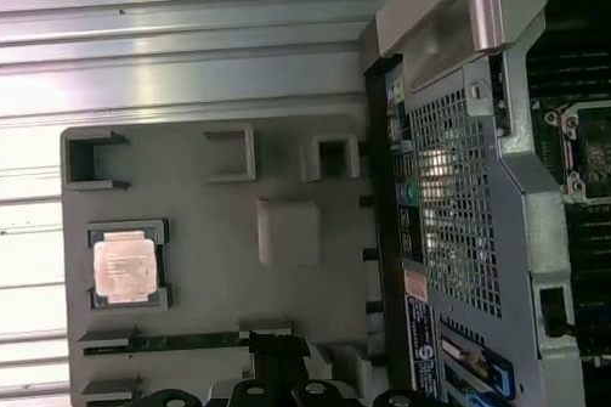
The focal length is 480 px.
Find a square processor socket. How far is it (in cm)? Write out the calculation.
Pixel: (598, 129)
Edge pixels: (598, 102), (598, 203)
Apparent size = 203 - 102 = 101 px
Real size ≈ 7.4 cm
Distance = focal length · real size / apparent size = 480 · 7.4 / 101 = 35.2 cm
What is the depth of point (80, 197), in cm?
35.0
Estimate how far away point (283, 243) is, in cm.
21.5
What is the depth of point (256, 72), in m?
0.364
